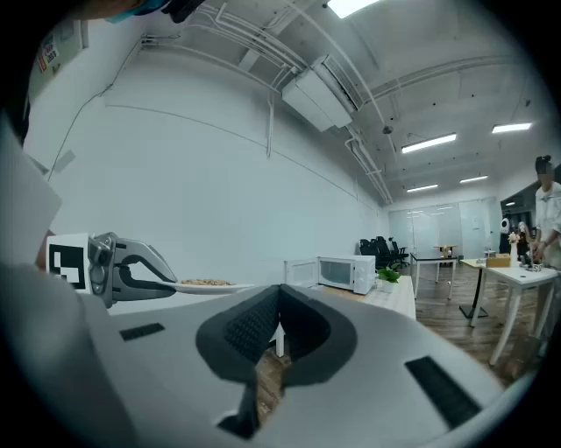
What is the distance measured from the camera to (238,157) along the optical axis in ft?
3.573

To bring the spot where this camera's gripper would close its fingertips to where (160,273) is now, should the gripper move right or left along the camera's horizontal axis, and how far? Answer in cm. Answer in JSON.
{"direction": "left", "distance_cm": 16.7}

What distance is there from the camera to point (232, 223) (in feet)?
3.342

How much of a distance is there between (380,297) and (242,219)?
118.2 centimetres

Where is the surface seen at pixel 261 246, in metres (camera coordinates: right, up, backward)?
(-0.164, -0.221, -1.170)

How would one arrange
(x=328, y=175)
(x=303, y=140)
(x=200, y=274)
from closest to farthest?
(x=200, y=274), (x=303, y=140), (x=328, y=175)

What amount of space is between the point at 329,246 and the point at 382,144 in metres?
3.320

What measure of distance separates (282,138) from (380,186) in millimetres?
3563

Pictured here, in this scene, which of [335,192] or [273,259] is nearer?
[273,259]

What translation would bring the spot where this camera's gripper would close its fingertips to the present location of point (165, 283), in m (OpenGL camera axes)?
(-0.156, -0.035, -0.037)

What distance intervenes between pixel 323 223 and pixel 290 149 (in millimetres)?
1089

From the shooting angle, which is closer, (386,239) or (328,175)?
(328,175)

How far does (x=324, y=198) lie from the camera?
191.3cm

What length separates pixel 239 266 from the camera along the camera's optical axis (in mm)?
1019

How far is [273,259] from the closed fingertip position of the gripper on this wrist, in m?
1.177

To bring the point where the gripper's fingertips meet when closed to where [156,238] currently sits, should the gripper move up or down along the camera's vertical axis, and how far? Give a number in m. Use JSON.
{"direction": "down", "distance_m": 0.054}

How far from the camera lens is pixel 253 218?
114.5cm

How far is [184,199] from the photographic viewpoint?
800 mm

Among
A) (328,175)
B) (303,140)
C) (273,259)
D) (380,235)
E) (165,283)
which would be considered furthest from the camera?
(380,235)

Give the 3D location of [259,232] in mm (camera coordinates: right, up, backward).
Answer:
(-186, -94, -1164)

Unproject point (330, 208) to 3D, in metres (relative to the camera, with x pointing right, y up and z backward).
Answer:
(0.805, 0.208, -2.006)

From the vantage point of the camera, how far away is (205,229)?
88.2 centimetres

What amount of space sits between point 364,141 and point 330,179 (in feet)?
3.710

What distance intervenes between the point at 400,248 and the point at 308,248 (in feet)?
17.610

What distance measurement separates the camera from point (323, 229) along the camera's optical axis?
1805mm

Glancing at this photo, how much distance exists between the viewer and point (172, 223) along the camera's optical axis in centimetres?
73.8

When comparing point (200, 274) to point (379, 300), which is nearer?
point (379, 300)
